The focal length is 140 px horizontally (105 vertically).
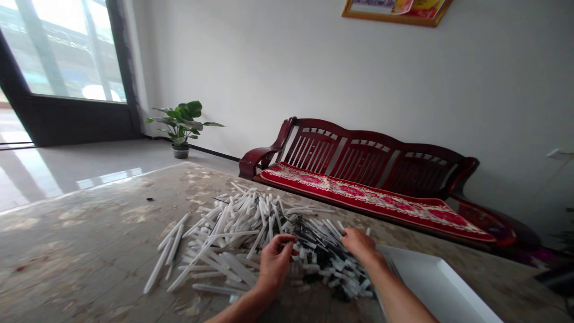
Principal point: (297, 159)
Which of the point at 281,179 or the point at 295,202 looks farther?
the point at 281,179

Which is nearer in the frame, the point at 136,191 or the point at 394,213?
the point at 136,191

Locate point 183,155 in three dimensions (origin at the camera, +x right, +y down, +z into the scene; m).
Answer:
(-1.355, -0.064, 1.677)

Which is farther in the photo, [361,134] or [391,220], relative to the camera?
[361,134]

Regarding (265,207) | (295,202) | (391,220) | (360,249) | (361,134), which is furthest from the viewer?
(361,134)

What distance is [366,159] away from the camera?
1360 millimetres

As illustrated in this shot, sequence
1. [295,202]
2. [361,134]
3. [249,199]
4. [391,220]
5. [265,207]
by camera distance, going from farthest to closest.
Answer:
1. [361,134]
2. [391,220]
3. [295,202]
4. [249,199]
5. [265,207]

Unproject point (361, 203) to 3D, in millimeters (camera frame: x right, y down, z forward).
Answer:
(417, 385, 930)

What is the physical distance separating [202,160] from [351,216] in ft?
5.978

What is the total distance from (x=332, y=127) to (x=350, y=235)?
3.948 ft

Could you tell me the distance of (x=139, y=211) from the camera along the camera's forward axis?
41.9 cm

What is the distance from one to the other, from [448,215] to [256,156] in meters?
1.608

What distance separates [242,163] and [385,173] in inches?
50.57

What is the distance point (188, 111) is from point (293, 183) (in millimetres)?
1510

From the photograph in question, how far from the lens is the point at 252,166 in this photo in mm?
969

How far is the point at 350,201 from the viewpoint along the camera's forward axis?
36.89 inches

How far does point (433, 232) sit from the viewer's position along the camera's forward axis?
32.92 inches

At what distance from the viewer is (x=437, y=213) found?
44.27 inches

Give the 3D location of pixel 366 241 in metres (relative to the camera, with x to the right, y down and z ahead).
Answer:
(0.185, 0.293, 0.379)

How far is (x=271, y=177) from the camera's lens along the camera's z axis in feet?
3.291

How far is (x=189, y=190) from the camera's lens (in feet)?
1.804

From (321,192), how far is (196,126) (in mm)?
1339

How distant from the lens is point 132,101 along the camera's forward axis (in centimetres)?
171.1
